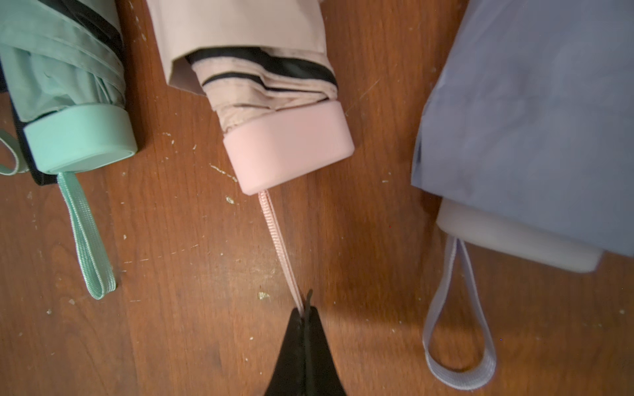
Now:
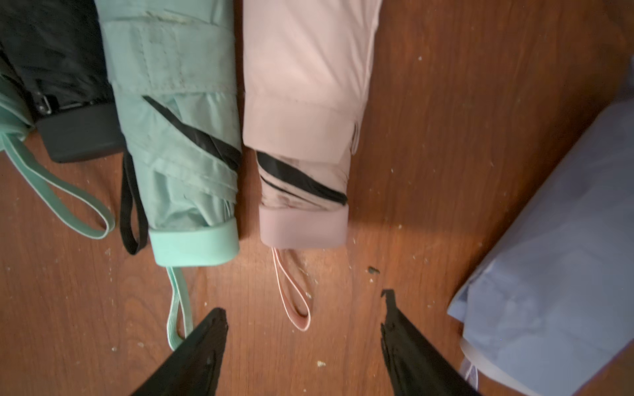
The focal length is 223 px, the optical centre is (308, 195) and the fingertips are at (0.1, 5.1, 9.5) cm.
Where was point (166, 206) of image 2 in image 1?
[37, 96]
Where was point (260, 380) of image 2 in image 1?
[197, 330]
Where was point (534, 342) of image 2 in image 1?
[518, 135]
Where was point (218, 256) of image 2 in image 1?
[98, 140]
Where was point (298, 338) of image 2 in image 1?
[230, 263]
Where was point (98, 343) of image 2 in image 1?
[35, 307]
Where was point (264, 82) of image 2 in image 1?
out of view
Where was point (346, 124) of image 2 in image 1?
out of view
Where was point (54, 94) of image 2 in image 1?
out of view
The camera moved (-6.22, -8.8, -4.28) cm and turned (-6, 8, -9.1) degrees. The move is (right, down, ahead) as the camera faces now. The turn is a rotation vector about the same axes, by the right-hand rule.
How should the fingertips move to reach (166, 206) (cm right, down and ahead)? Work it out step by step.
Same point in image 1: (37, 96)
Lens distortion: small
Corrected for the turn = (37, 96) rotated by (6, -8, 9.1) degrees = (-55, -19)
Disparity in y = -19 − 206 = -225 px
Pixels from centre = -19 − 195 = -214 px
Depth = (focal length × move down − pixels from centre × move ahead) / disparity = (223 × (-8.8) − (-214) × (-4.28)) / (-225) = (-1962.4 − 915.92) / (-225) = -2878.32 / (-225) = 12.8 cm
Right of the camera = (x − centre x) × depth / focal length = (166 − 308) × 12.8 / 223 = -8.2 cm
Down from the camera = (y − centre y) × depth / focal length = (206 − 195) × 12.8 / 223 = 0.6 cm
Offset = (right, down, depth) − fingertips = (-8.2, 0.6, 12.8) − (0.1, 5.1, 9.5) = (-8.3, -4.5, 3.3) cm
Would the fingertips close on that exact spot? no
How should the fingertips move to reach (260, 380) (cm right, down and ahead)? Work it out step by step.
Same point in image 1: (197, 330)
Lens distortion: small
Corrected for the turn = (197, 330) rotated by (6, -8, 9.1) degrees = (143, 288)
Disparity in x = 143 − 260 = -117 px
Pixels from centre = 143 − 308 = -165 px
Depth = (focal length × move right − pixels from centre × move ahead) / disparity = (223 × (-6.22) − (-165) × (-4.28)) / (-117) = (-1387.06 − 706.2) / (-117) = -2093.26 / (-117) = 17.9 cm
Right of the camera ≈ -3.9 cm
Down from the camera ≈ 13.9 cm
Offset = (right, down, depth) − fingertips = (-3.9, 13.9, 17.9) − (0.1, 5.1, 9.5) = (-4.0, 8.8, 8.4) cm
Would the fingertips close on that exact spot? no
